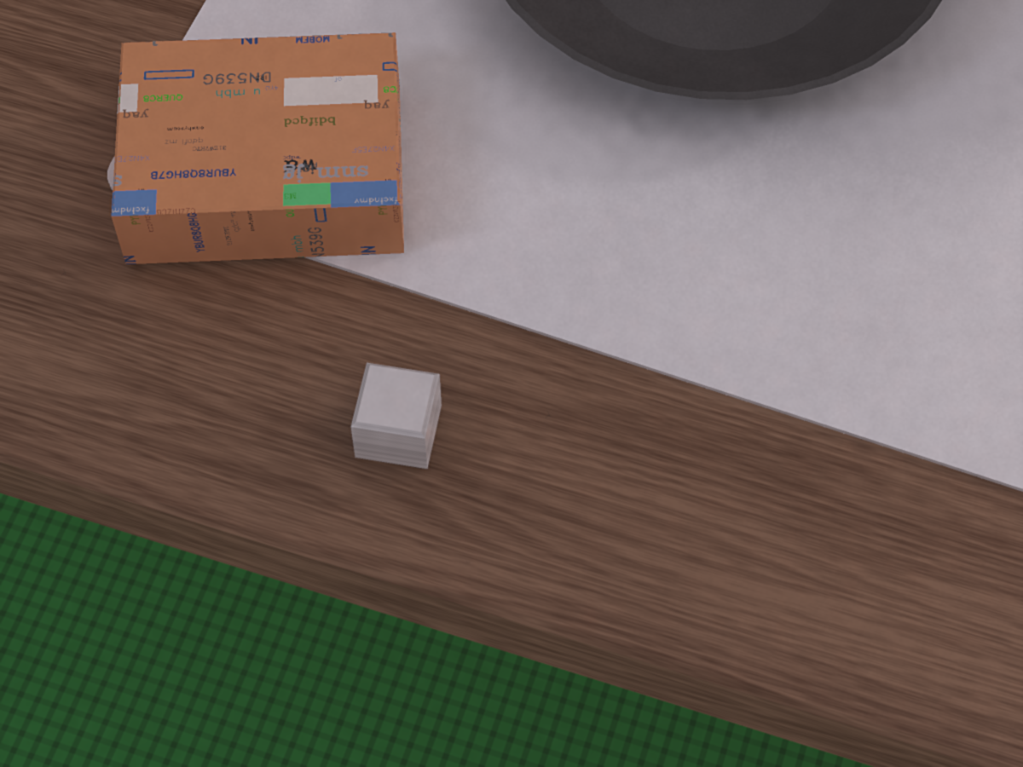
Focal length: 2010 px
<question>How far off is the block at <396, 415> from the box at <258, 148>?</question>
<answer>About 9.8 cm, straight-line.</answer>
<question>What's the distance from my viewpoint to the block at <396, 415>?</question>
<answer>Close to 57.0 cm.</answer>
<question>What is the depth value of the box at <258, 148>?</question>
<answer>Maybe 60.6 cm.</answer>
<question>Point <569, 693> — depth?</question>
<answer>Roughly 142.4 cm.</answer>
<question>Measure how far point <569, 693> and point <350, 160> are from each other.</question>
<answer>87.3 cm</answer>
